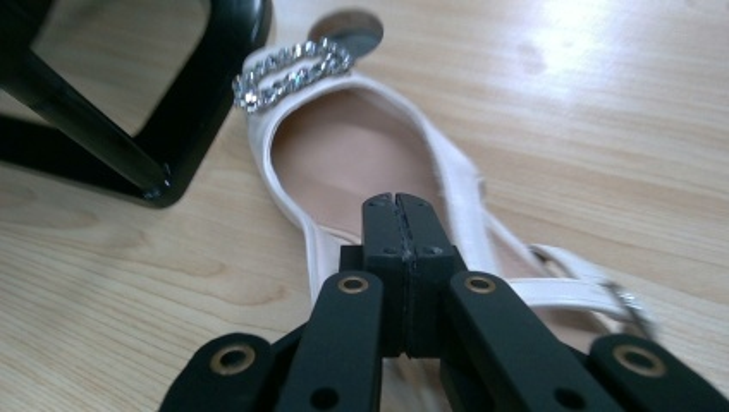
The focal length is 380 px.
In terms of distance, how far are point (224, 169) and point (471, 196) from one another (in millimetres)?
133

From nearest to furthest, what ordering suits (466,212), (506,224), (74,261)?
(466,212) < (506,224) < (74,261)

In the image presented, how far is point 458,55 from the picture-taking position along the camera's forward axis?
0.220 meters

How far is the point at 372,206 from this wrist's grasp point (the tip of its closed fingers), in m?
0.009

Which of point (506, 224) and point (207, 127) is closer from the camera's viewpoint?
point (506, 224)

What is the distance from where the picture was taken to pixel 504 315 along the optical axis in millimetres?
64

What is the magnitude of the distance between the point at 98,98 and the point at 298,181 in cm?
16.4

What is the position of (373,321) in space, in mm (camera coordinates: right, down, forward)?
(2, 20, 63)

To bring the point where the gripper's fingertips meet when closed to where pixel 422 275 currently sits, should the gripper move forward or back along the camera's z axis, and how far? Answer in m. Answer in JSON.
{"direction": "back", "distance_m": 0.032}

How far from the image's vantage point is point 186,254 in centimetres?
18.7

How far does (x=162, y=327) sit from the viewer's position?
0.565 ft

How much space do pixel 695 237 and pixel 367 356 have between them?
0.575ft

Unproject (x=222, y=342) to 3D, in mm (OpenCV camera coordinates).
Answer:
(-23, 22, 60)

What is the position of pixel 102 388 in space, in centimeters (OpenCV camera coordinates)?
(-11.5, 8.1, 16.4)

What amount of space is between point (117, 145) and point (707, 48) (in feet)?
0.984

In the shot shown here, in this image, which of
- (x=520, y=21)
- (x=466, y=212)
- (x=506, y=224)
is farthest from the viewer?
(x=520, y=21)

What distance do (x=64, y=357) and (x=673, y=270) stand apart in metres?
0.271

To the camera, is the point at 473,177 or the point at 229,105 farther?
the point at 229,105

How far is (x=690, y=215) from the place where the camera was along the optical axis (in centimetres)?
16.3

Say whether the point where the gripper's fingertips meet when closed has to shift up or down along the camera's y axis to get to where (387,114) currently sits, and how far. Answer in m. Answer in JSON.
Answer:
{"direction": "up", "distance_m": 0.051}

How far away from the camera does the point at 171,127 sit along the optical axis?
0.209m

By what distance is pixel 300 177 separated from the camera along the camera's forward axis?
0.616 feet

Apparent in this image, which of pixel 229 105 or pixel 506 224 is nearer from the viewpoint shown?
pixel 506 224

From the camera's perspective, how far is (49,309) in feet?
0.602

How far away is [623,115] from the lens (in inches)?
7.41

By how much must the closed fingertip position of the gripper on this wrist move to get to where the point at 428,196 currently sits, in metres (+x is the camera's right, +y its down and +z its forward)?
(0.022, -0.011, 0.062)
